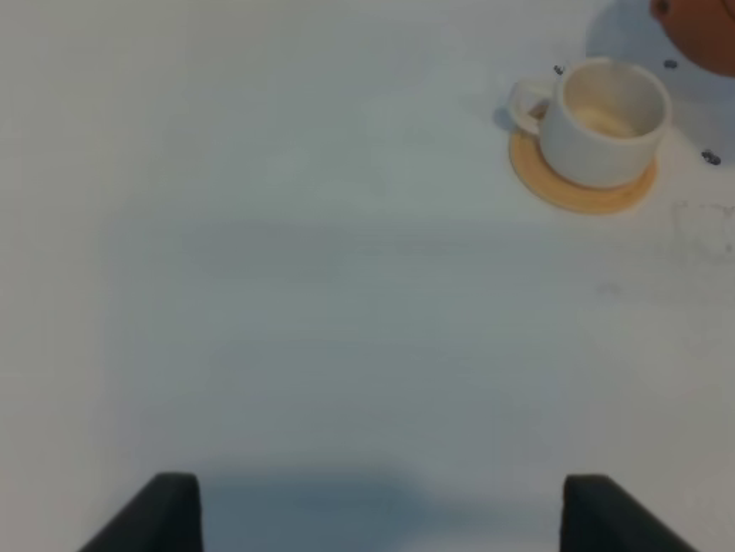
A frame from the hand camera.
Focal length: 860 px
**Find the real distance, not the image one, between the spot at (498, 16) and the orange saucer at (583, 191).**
13.9 centimetres.

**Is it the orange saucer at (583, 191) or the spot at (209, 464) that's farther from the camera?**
The orange saucer at (583, 191).

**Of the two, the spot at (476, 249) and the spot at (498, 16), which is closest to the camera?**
The spot at (476, 249).

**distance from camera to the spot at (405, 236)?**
40.4 centimetres.

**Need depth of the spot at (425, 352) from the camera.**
36.8 centimetres.

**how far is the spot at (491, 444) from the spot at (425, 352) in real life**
4.9 centimetres.

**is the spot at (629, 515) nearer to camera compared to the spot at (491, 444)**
Yes.

